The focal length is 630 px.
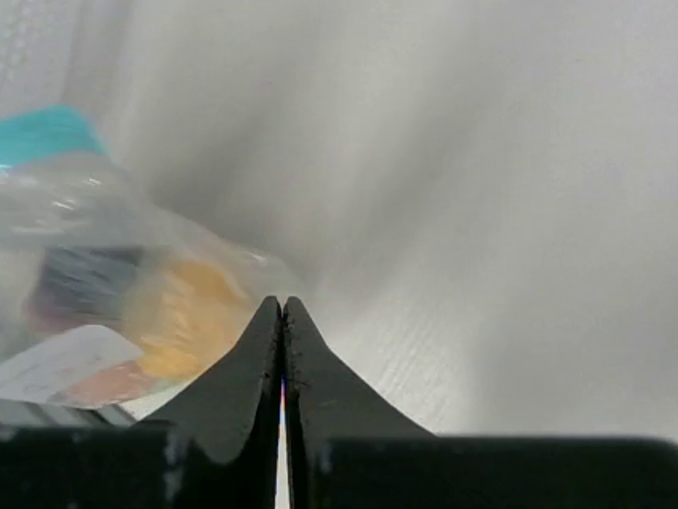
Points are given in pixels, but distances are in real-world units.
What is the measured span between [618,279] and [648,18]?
5.72 inches

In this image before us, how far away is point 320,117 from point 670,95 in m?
0.197

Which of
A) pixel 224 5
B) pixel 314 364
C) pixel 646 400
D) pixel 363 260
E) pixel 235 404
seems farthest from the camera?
pixel 224 5

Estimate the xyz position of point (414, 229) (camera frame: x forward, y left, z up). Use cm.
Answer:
(37.8, -4.4, 1.4)

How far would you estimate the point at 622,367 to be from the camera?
334 mm

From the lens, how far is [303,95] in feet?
1.360

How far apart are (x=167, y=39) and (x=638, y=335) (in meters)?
0.365

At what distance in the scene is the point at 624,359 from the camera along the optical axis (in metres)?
0.335

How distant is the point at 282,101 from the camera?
1.373 feet

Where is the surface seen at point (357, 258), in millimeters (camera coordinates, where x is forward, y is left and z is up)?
(385, -10, -3)

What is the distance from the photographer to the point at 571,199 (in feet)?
1.167

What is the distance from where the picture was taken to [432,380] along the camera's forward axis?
36.0cm

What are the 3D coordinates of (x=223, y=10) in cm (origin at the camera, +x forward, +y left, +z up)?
(44.5, 8.3, 17.4)

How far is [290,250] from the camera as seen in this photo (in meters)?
0.398

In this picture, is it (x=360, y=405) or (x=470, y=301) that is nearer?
(x=360, y=405)

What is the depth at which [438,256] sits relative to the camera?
37.1cm

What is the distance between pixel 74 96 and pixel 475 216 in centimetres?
31.5

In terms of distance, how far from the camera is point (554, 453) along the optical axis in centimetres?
3.6

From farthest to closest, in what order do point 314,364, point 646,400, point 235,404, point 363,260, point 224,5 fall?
point 224,5
point 363,260
point 646,400
point 314,364
point 235,404

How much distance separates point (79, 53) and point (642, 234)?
41.0cm

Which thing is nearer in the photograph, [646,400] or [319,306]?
[646,400]

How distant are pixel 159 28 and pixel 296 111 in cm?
13.7
